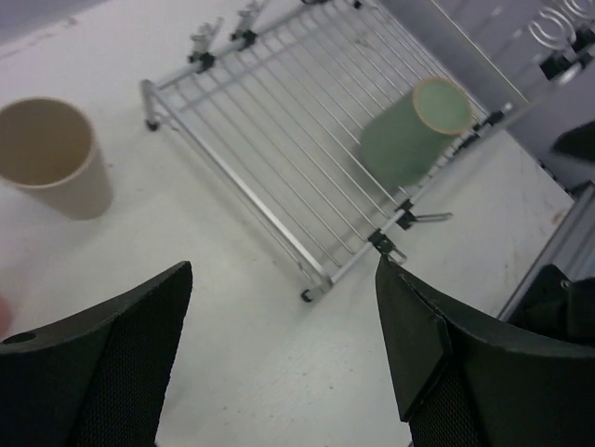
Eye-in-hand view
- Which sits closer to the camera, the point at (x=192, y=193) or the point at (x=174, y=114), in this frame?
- The point at (x=174, y=114)
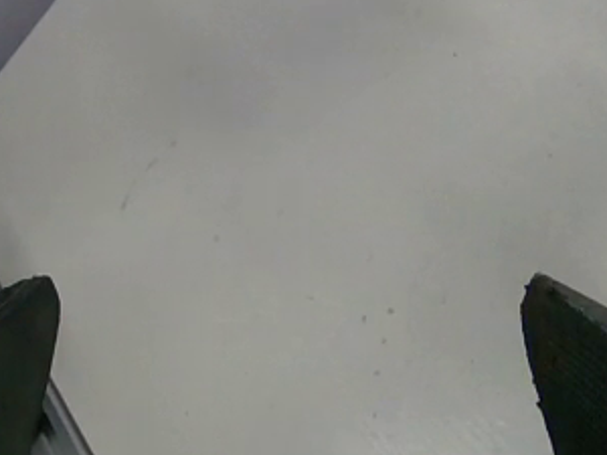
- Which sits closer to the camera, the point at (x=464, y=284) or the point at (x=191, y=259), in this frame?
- The point at (x=464, y=284)
